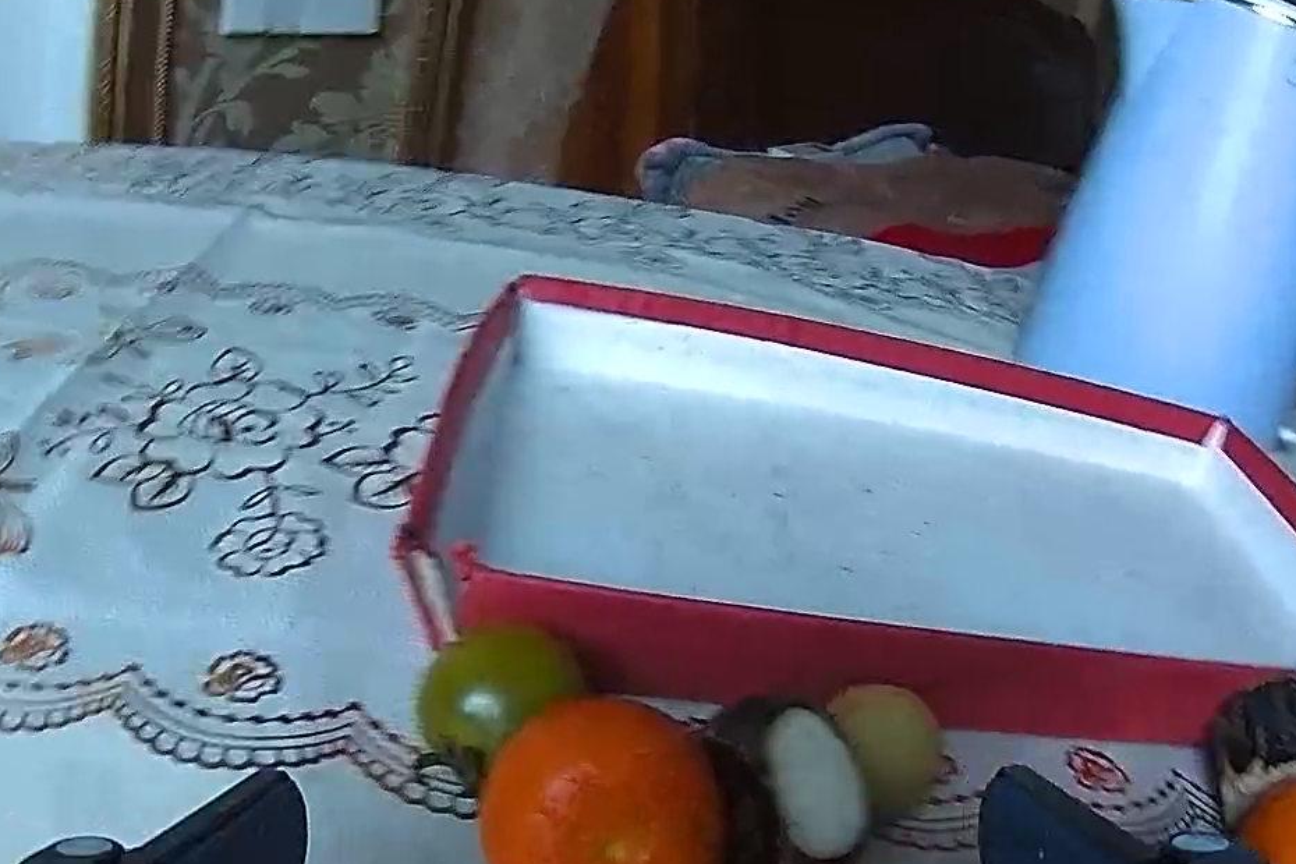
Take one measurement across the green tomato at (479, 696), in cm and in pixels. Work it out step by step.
Actual span ~ 3.3 cm
Edge pixels: (424, 742), (552, 637)
Apparent span = sqrt((552 - 424)**2 + (742 - 637)**2) = 166 px
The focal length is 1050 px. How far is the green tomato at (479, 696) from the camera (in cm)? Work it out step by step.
Depth = focal length * actual span / apparent span = 1050 * 3.3 / 166 = 20.9 cm
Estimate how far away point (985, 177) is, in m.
1.60
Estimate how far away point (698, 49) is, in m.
1.23
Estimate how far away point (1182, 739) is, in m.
0.26
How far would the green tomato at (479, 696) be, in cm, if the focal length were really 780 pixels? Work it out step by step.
Depth = focal length * actual span / apparent span = 780 * 3.3 / 166 = 15.5 cm
